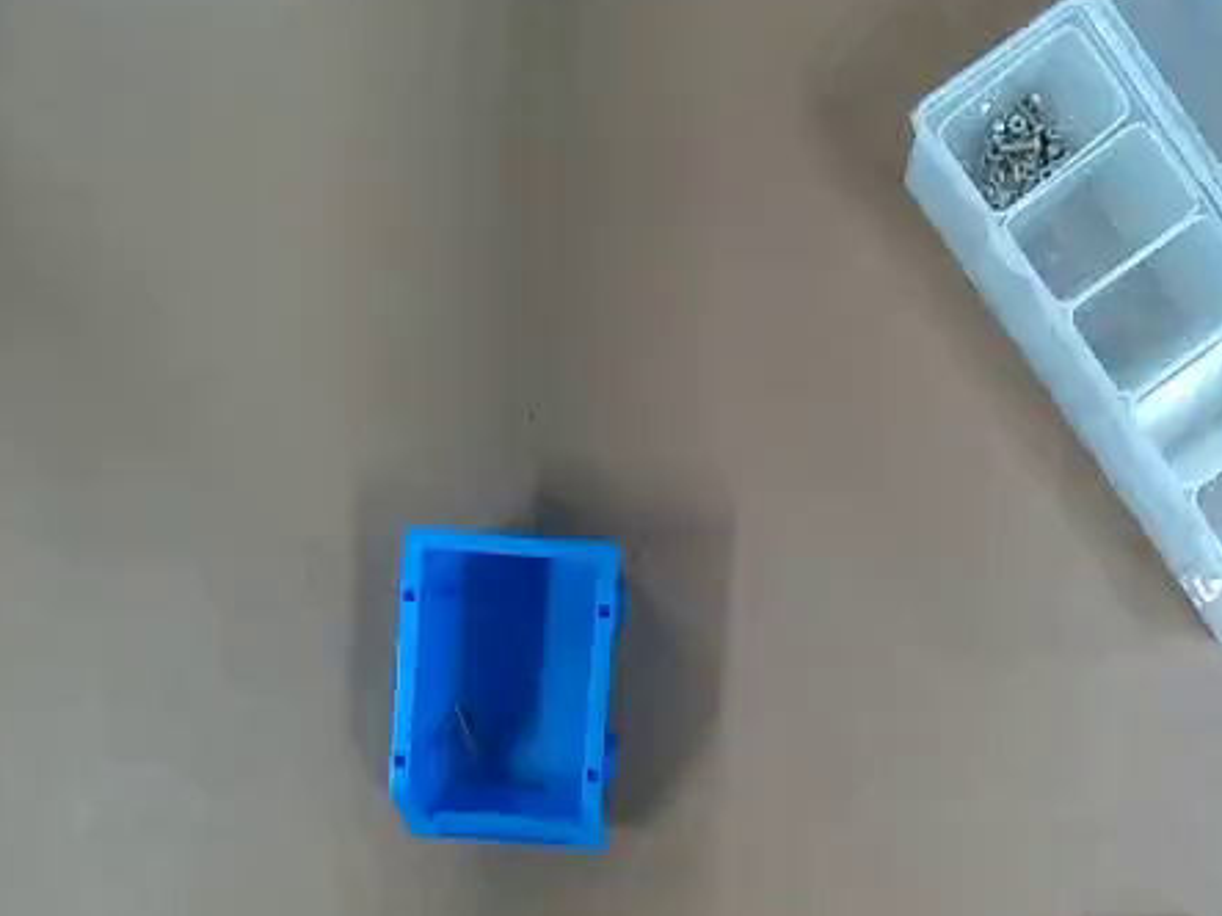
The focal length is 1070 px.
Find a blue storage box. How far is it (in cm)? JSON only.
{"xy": [503, 751], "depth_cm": 64.2}
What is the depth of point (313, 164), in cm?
61.8
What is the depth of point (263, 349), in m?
0.62
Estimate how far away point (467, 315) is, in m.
0.62
